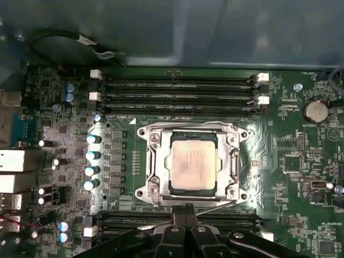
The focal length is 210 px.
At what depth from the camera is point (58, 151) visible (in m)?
0.196

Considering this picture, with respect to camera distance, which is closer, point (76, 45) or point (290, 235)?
point (76, 45)

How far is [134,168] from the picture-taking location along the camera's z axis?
0.639 feet

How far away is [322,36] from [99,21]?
0.504 feet

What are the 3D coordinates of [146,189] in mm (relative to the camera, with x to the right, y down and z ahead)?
(-22, 52, 189)

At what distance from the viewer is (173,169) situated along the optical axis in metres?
0.188

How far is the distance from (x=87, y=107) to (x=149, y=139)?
2.60 inches

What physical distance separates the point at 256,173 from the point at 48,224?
194 mm

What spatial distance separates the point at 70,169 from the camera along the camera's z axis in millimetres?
195

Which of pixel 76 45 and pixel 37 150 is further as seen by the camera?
pixel 37 150

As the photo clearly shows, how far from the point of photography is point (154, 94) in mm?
200

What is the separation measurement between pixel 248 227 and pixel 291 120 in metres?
0.105

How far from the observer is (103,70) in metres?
0.202

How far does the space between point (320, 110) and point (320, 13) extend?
0.327 feet

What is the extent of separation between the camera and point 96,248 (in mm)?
90

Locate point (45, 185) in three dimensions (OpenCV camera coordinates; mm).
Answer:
(-116, 50, 194)

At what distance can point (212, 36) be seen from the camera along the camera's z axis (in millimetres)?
151

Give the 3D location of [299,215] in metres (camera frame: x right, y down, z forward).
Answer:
(0.117, 0.077, 0.191)

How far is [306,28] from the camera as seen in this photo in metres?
0.139

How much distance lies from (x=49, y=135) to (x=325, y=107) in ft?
0.840

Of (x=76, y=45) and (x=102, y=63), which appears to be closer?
(x=76, y=45)
